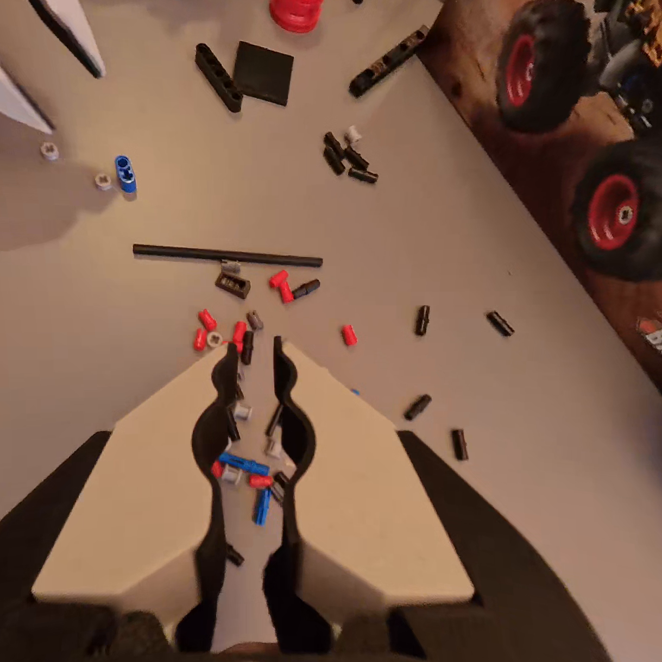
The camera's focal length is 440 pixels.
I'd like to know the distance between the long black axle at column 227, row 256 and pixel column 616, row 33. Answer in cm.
19.3 cm
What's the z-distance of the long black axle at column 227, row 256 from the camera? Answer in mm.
219 mm
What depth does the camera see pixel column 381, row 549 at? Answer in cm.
6.8 cm
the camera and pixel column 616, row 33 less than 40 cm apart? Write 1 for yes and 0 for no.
1
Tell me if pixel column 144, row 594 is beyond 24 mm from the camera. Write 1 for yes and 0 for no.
1
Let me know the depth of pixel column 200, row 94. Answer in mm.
249 mm
